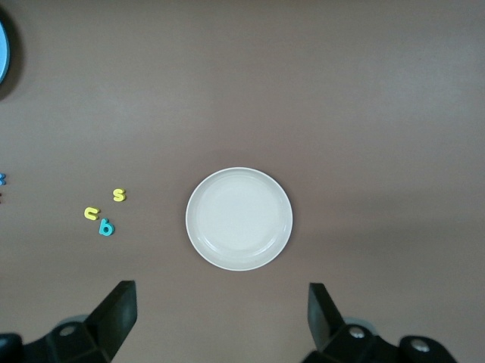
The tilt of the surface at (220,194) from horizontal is 4°.
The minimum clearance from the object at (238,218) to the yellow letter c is 17 cm.
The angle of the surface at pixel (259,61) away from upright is 90°.
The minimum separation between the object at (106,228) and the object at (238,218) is 15 cm.
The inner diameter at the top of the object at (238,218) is 19 cm.
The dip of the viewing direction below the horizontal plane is 82°.
